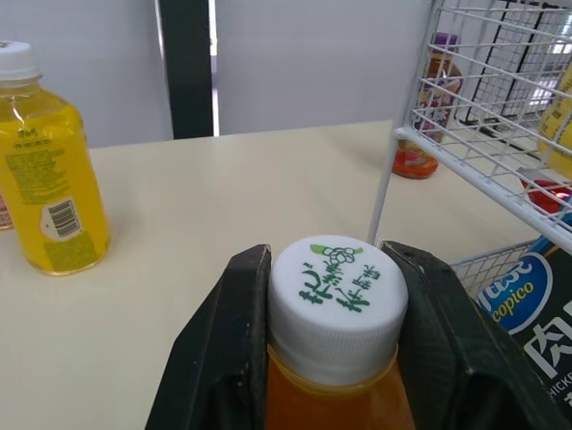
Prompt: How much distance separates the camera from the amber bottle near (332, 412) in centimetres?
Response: ~8.2 cm.

